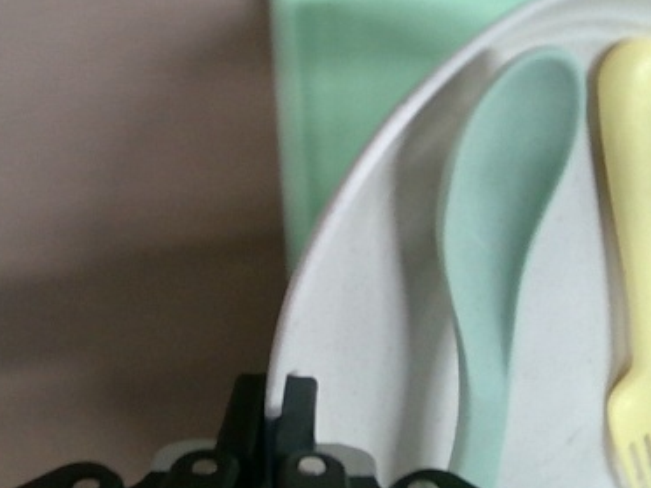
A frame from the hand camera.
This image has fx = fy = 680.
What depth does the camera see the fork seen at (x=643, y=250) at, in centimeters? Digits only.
20.6

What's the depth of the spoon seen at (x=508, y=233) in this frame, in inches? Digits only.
7.5

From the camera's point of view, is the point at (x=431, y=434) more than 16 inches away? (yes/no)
no

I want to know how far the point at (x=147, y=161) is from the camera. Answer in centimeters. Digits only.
21.7

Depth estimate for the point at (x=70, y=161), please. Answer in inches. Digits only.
8.3

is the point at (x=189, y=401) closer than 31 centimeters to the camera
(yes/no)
yes

